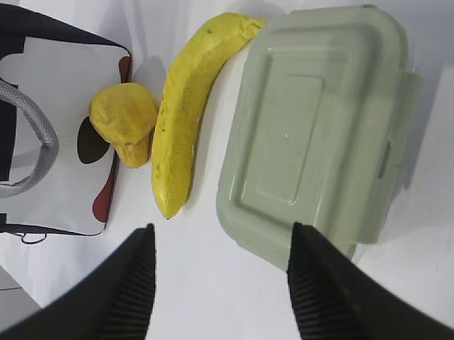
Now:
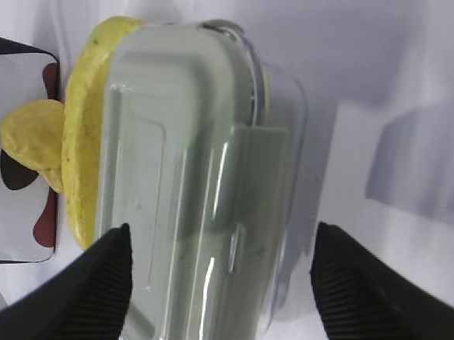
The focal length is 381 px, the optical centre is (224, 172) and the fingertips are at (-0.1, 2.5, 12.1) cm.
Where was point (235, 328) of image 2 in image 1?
[373, 222]
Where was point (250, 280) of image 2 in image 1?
[386, 187]
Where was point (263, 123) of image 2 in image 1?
[412, 72]
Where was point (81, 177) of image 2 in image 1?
[173, 145]
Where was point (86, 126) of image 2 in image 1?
[183, 102]
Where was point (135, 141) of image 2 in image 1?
[284, 93]
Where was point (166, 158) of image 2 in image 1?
[324, 100]
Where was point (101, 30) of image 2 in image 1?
[216, 22]
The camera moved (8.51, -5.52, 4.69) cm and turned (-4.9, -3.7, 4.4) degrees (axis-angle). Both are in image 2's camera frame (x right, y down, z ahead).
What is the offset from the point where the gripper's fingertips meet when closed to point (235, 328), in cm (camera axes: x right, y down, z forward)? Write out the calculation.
In image 1: (373, 222)
Lens distortion: small
Without the rotation = (373, 222) rotated by (4.9, 3.7, -4.4) degrees = (403, 177)
Shift in x = 403 - 235 = 168 px
Pixels from centre = 403 - 224 = 179 px
Depth = (focal length × move right - pixels from centre × move ahead) / shift = (381 × 8.51 - 179 × 4.69) / 168 = (3242.31 - 839.51) / 168 = 2402.8 / 168 = 14.3 cm
Right of the camera = (x - centre x) × depth / focal length = (235 - 224) × 14.3 / 381 = 0.4 cm
Down from the camera = (y - centre y) × depth / focal length = (328 - 172) × 14.3 / 381 = 5.9 cm
From the fingertips = (right, down, depth) - fingertips = (0.4, 5.9, 14.3) - (-0.1, 2.5, 12.1) = (0.5, 3.4, 2.2) cm
Is that point where the fingertips would close? no
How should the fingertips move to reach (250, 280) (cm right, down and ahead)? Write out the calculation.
In image 1: (386, 187)
Lens distortion: small
Without the rotation = (386, 187) rotated by (4.9, 3.7, -4.4) degrees = (416, 141)
Shift in x = 416 - 250 = 166 px
Pixels from centre = 416 - 224 = 192 px
Depth = (focal length × move right - pixels from centre × move ahead) / shift = (381 × 8.51 - 192 × 4.69) / 166 = (3242.31 - 900.48) / 166 = 2341.83 / 166 = 14.1 cm
Right of the camera = (x - centre x) × depth / focal length = (250 - 224) × 14.1 / 381 = 1.0 cm
Down from the camera = (y - centre y) × depth / focal length = (280 - 172) × 14.1 / 381 = 4.0 cm
From the fingertips = (right, down, depth) - fingertips = (1.0, 4.0, 14.1) - (-0.1, 2.5, 12.1) = (1.1, 1.5, 2.0) cm
Is that point where the fingertips would close? no
